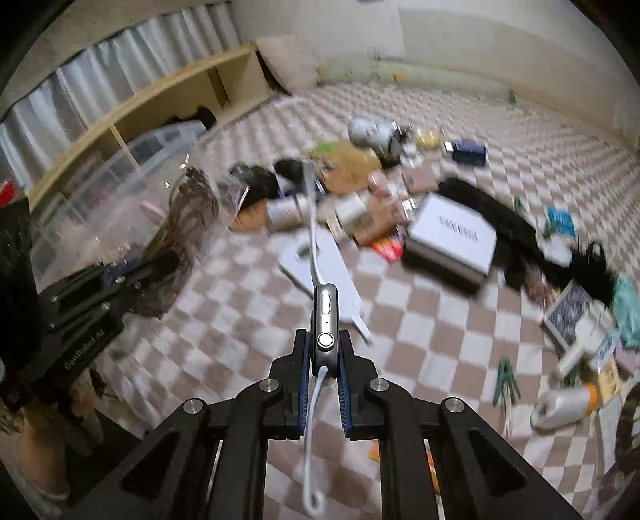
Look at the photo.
> Find the smartwatch. Give the pixel, then the depth in centimetres. (Use "N/A" if it's out of view.)
x=326, y=320, 10.7 centimetres
> Is point x=389, y=250 in excess of 80 centimetres from the lens? Return a boolean.
false
> Camera distance of point x=387, y=169?
45.6 centimetres
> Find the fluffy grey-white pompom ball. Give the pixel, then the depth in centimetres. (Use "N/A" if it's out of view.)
N/A
> How far is the checkered bed at x=247, y=320 from where the picture was taken? (Use "N/A" if it's out of view.)
30.9 centimetres
